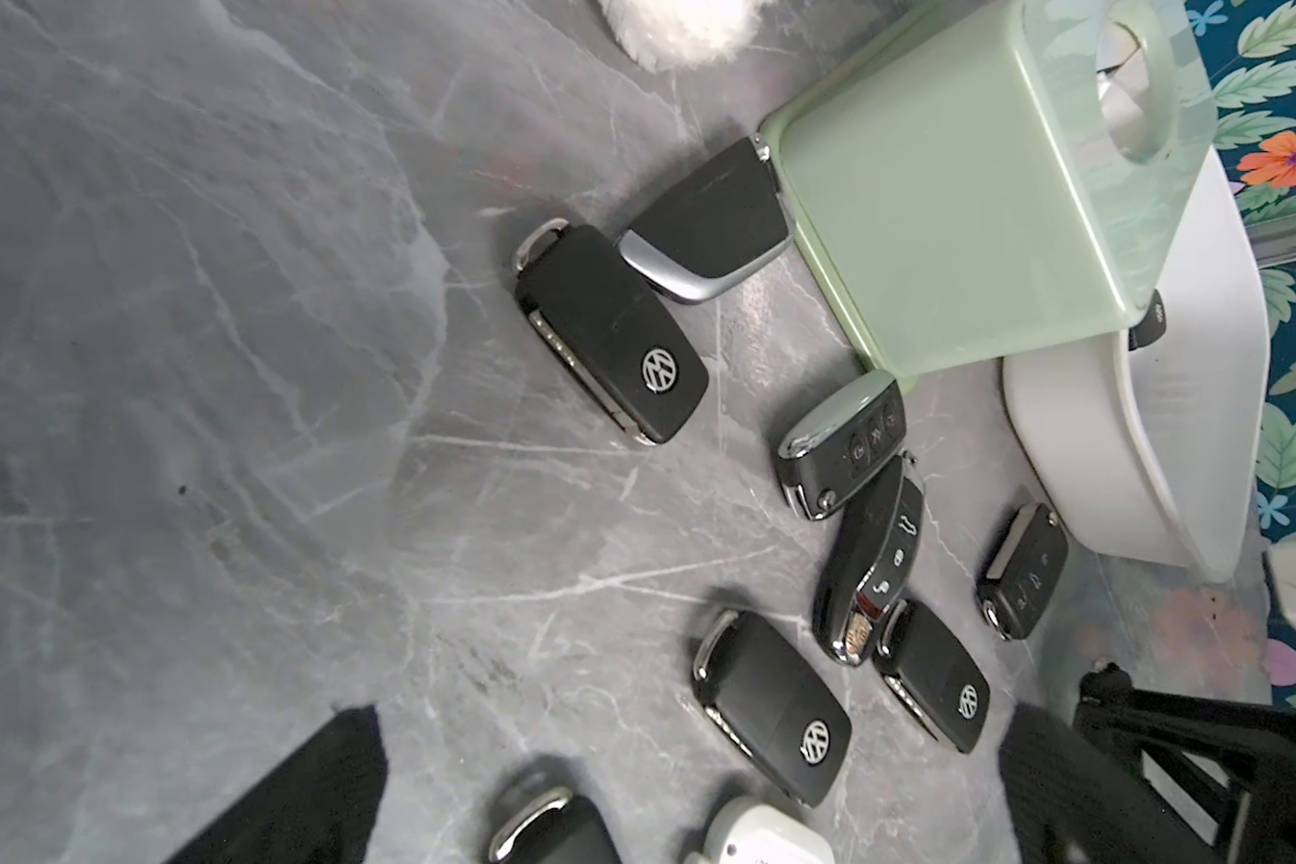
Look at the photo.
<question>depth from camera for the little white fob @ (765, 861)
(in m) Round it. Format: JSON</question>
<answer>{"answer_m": 0.20}</answer>
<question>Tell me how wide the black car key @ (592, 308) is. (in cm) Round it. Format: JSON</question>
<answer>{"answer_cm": 3}</answer>
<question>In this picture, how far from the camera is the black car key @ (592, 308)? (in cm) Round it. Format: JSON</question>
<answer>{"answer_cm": 18}</answer>
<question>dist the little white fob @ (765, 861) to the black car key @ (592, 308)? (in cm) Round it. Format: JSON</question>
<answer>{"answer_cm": 17}</answer>
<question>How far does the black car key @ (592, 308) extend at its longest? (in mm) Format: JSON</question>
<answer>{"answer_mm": 68}</answer>
